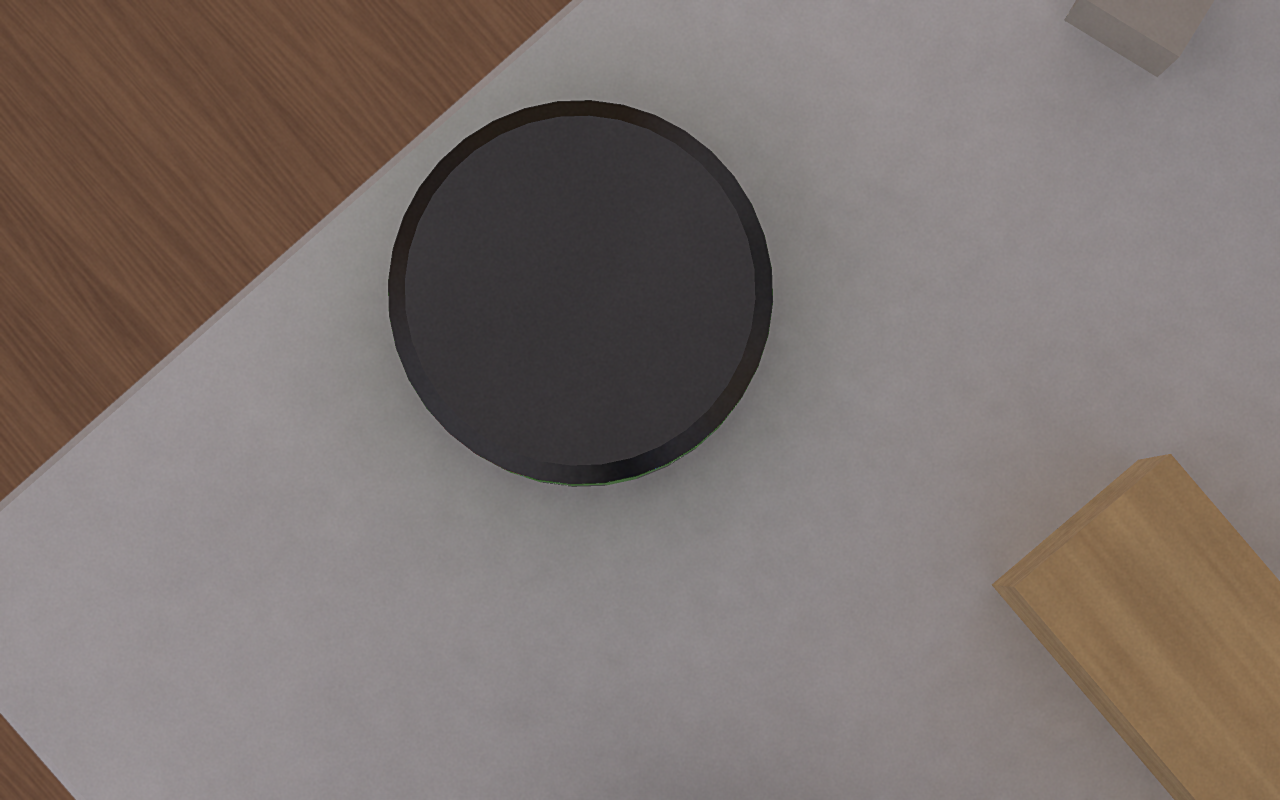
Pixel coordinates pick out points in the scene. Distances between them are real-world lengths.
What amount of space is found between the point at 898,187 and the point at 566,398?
9.7 centimetres

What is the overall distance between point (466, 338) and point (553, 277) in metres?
0.023

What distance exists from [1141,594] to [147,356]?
92.3cm

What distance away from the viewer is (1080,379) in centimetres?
76.5

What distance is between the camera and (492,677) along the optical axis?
2.499 feet

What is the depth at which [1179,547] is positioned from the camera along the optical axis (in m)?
0.716

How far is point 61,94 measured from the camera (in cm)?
157.7

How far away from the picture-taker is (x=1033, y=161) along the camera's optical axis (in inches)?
30.19

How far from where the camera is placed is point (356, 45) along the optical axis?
5.177ft

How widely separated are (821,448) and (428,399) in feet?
0.310

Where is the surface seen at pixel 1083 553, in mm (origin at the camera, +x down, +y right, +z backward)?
(33, 95, -716)

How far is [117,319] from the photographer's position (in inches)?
61.89

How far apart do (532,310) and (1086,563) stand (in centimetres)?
13.2

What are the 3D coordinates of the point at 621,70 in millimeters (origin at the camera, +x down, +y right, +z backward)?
(-76, -4, -768)

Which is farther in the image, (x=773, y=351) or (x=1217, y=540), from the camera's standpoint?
(x=773, y=351)

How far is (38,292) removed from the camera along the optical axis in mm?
1573

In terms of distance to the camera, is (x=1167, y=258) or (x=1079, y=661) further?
(x=1167, y=258)

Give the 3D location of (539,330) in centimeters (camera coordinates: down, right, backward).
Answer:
(-1.5, -2.2, -73.0)

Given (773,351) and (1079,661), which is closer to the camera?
(1079,661)

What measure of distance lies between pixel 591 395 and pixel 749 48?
96 millimetres

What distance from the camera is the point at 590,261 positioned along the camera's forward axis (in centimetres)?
73.1
